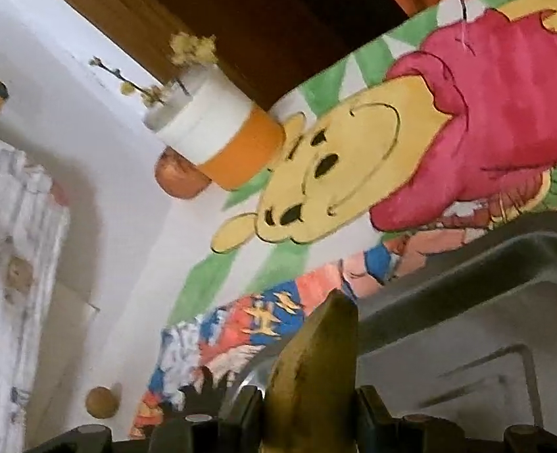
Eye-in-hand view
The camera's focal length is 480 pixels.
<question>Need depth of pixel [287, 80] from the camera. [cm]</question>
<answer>53.7 cm</answer>
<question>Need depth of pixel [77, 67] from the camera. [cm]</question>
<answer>51.7 cm</answer>
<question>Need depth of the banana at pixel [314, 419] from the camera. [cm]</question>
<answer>11.1 cm</answer>
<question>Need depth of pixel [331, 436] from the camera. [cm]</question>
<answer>10.9 cm</answer>
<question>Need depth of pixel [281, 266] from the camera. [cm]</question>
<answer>31.1 cm</answer>
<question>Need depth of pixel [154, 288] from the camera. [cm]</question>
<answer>45.1 cm</answer>
